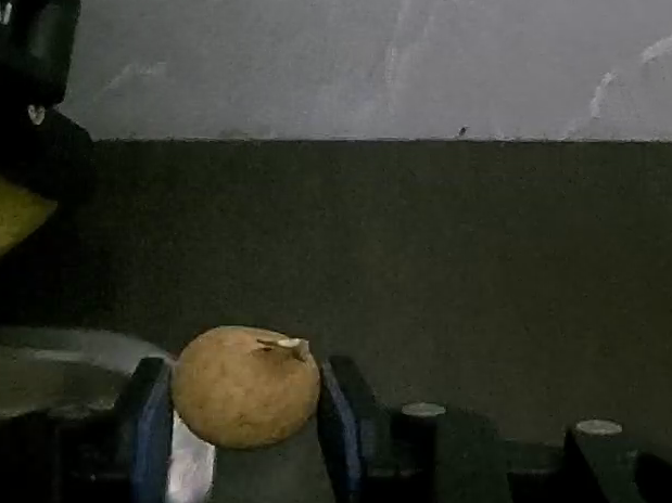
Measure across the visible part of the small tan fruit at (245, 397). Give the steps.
True size ≈ 2.0 cm
Edges: (245, 327), (245, 448)
Size in pixels = 448 − 327 = 121 px
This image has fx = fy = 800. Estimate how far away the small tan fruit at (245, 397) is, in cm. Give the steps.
Distance from the camera = focal length × true size ÷ size in pixels = 800 × 2.0 ÷ 121 = 13.2 cm
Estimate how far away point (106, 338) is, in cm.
20.4
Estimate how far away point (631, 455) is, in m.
0.082
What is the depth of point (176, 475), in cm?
17.2
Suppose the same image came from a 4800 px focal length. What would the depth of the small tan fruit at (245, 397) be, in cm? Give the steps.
Distance from the camera = focal length × true size ÷ size in pixels = 4800 × 2.0 ÷ 121 = 79.3 cm
